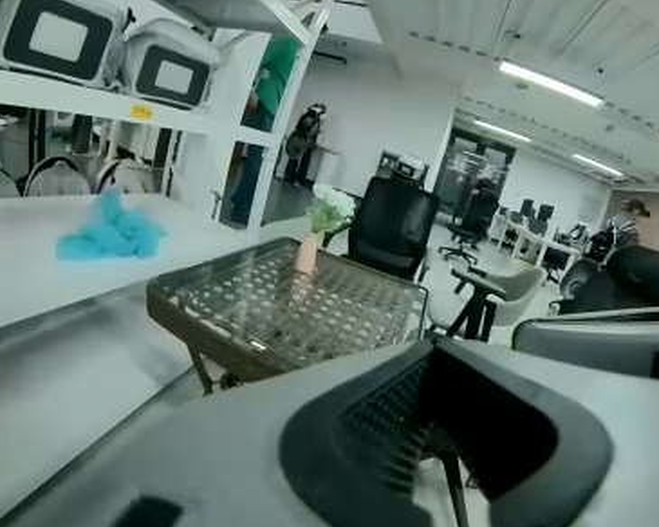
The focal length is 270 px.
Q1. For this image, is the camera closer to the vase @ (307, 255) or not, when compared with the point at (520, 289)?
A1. Yes

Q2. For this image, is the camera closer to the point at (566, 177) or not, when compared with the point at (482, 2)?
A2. No

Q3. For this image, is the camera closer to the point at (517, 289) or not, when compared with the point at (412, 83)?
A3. Yes

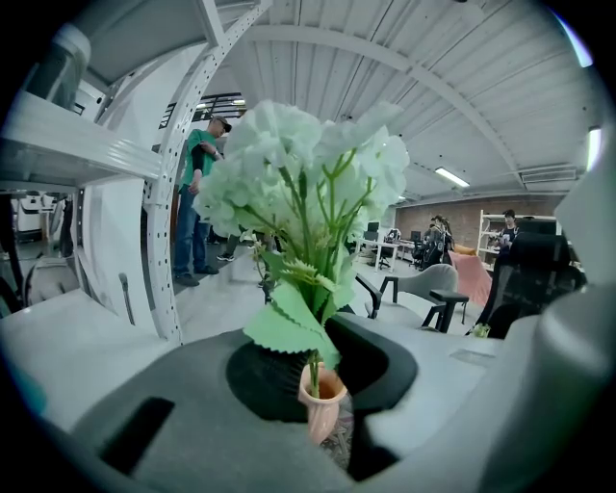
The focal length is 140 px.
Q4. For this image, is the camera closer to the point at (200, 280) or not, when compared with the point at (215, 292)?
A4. Yes

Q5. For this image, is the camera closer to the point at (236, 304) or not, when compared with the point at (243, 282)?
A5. Yes

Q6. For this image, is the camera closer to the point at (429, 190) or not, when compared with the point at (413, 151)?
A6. No

